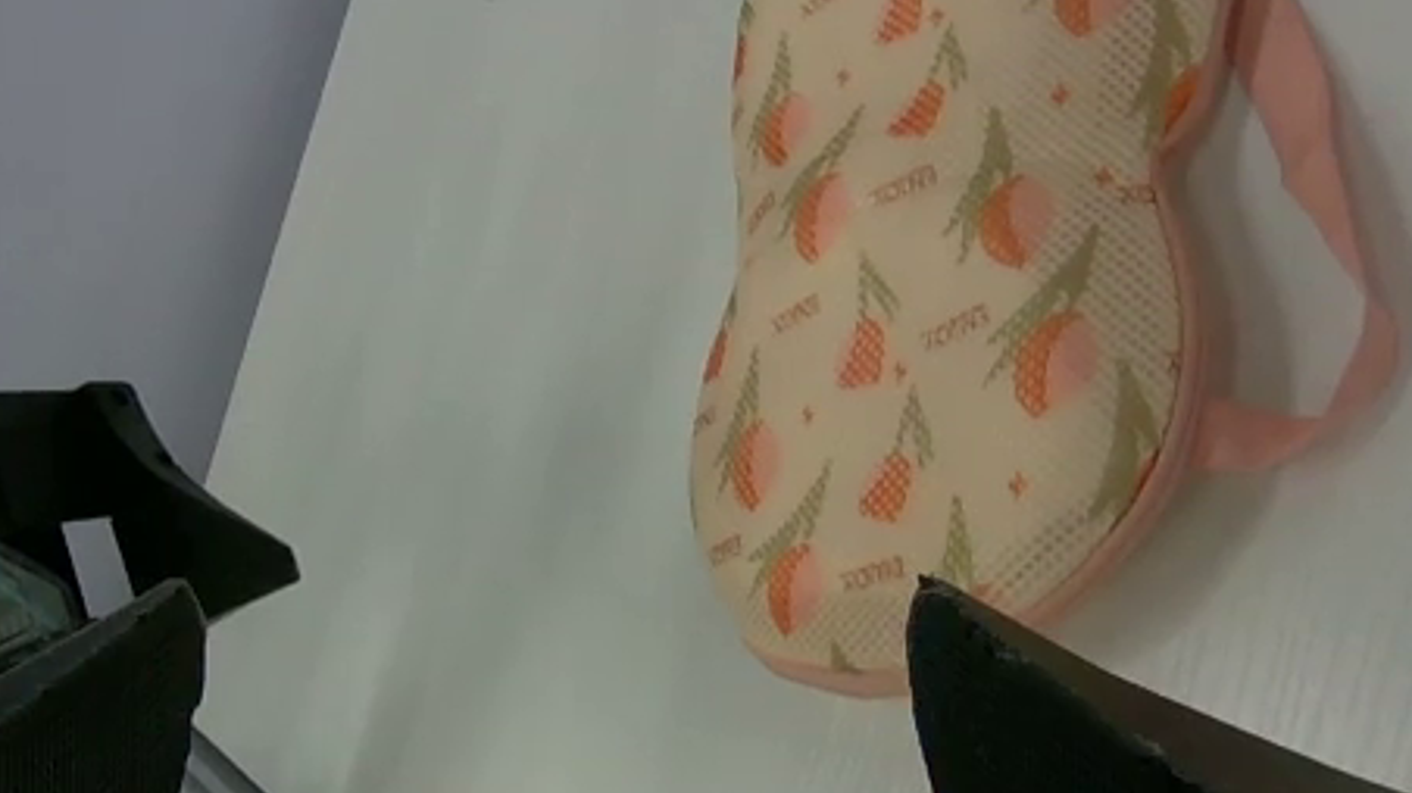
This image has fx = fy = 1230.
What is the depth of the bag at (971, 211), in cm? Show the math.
True size ≈ 18.7 cm
Endpoints: (732, 299), (1327, 81)
Apparent size = √((1327 - 732)² + (299 - 81)²) = 634 px
Distance from the camera = focal length × true size / apparent size = 1230 × 18.7 / 634 = 36.3 cm
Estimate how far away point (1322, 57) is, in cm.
33.5
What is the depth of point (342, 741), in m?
0.64
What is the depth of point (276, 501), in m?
0.76
